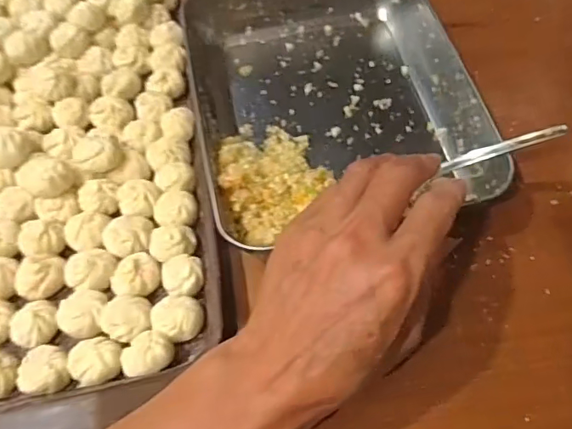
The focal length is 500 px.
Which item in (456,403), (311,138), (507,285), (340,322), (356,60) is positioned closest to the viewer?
(340,322)

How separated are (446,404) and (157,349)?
0.559 ft

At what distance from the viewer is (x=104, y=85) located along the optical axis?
16.39 inches

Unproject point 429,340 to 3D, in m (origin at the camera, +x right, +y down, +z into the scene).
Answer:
(0.092, 0.080, 0.308)

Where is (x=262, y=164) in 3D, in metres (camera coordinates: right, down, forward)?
(-0.014, -0.034, 0.352)

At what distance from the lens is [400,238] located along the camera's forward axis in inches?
8.92

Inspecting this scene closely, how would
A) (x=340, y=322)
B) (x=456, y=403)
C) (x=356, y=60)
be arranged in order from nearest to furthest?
(x=340, y=322), (x=456, y=403), (x=356, y=60)

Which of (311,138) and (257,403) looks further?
(311,138)

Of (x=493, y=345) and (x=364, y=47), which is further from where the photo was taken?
(x=364, y=47)

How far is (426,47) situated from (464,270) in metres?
0.19

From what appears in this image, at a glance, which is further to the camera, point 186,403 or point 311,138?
point 311,138

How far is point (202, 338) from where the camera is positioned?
12.39 inches

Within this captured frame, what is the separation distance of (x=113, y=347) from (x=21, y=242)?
0.10 metres

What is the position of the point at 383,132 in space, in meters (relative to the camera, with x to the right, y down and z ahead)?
(0.079, -0.065, 0.394)

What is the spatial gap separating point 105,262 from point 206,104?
135 millimetres

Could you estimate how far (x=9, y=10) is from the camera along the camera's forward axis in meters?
0.46

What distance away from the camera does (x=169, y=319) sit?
308mm

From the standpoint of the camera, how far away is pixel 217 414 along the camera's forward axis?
0.780 ft

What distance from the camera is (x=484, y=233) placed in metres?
0.34

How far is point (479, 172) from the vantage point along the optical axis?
0.35 m

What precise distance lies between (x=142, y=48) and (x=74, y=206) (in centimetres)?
15.5

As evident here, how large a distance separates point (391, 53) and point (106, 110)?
0.777ft

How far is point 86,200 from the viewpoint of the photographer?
36.5cm
